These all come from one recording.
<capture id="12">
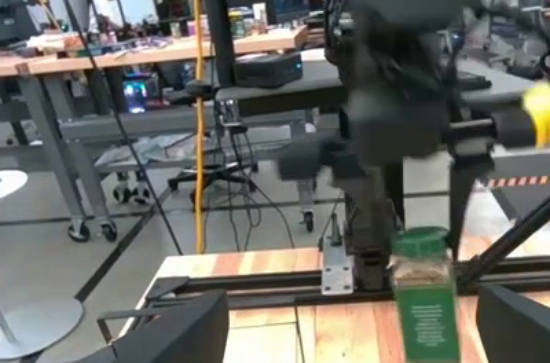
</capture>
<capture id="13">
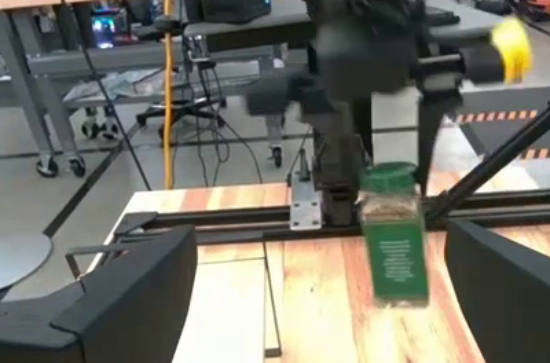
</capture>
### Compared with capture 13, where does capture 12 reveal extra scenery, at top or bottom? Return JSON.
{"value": "top"}

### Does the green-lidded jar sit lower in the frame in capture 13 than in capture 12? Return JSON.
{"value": "no"}

